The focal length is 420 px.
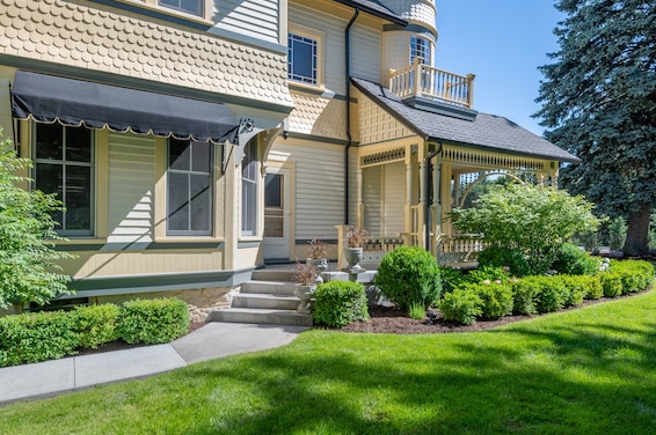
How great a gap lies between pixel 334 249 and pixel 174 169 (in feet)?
18.4

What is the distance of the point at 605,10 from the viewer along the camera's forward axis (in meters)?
19.1

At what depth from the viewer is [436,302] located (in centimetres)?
790

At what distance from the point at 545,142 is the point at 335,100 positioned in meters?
7.35

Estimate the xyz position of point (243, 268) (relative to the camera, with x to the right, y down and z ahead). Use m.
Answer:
(-1.60, 0.98, 7.96)

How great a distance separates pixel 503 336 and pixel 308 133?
7150mm

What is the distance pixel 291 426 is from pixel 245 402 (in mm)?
622

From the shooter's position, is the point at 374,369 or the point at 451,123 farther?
the point at 451,123

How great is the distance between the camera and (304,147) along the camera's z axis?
1122 centimetres

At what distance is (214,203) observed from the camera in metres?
7.49

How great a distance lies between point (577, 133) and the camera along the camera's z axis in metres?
19.0

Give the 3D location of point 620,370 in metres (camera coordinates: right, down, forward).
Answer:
(3.21, 1.69, 4.64)

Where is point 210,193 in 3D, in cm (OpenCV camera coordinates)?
(-210, -42, 750)

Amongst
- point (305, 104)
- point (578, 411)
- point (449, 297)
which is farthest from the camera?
point (305, 104)

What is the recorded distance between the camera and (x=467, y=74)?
13.1 metres

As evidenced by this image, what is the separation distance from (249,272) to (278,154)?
12.3ft

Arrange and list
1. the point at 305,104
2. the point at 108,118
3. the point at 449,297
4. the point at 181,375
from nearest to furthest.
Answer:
the point at 181,375, the point at 108,118, the point at 449,297, the point at 305,104

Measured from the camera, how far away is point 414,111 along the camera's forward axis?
1148cm

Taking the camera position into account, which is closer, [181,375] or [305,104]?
[181,375]

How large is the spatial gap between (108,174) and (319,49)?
23.3 ft

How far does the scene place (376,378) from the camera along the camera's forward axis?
168 inches

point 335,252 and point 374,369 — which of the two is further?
point 335,252

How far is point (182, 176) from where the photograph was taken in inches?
287
